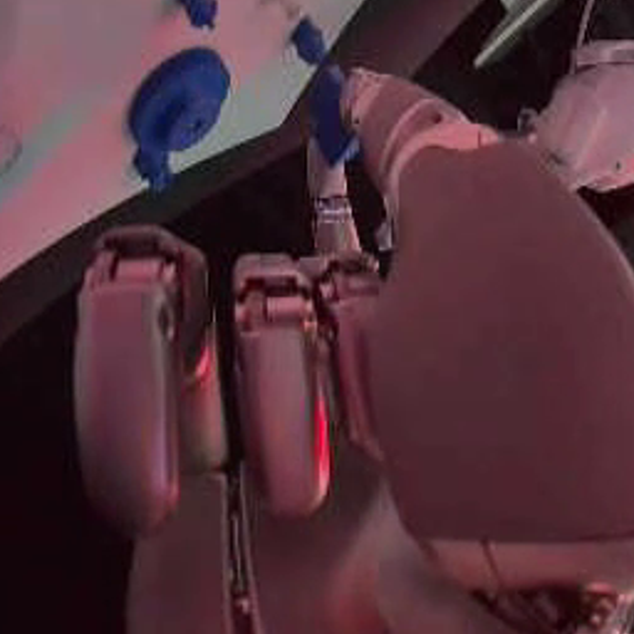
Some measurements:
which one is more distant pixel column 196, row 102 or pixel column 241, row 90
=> pixel column 241, row 90
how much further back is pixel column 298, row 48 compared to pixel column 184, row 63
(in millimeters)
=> 54
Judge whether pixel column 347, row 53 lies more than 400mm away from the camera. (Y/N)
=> N
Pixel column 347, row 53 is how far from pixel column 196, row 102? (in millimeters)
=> 192
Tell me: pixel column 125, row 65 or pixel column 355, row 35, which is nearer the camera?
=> pixel column 125, row 65
